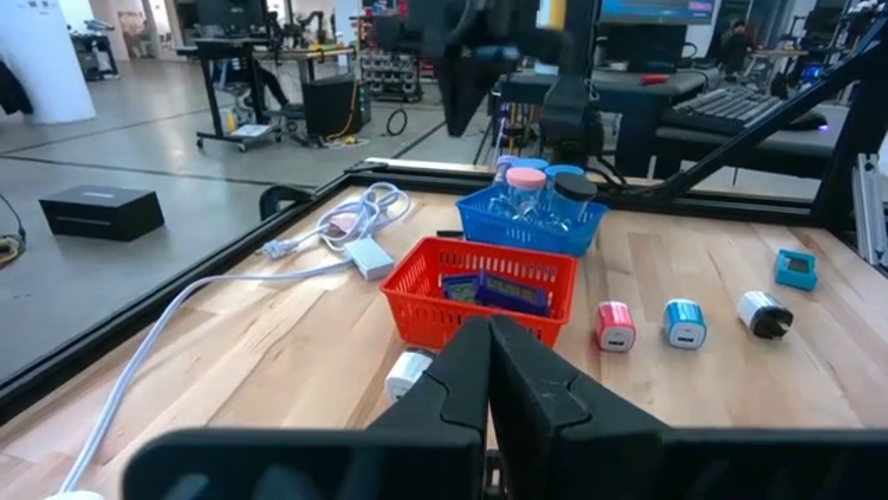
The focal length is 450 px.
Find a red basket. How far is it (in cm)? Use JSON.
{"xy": [430, 317], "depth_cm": 36.6}
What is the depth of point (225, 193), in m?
3.31
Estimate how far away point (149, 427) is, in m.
0.31
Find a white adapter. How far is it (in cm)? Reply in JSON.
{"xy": [414, 360], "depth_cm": 33.1}
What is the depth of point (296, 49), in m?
4.28
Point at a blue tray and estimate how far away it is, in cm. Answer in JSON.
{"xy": [489, 228], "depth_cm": 53.1}
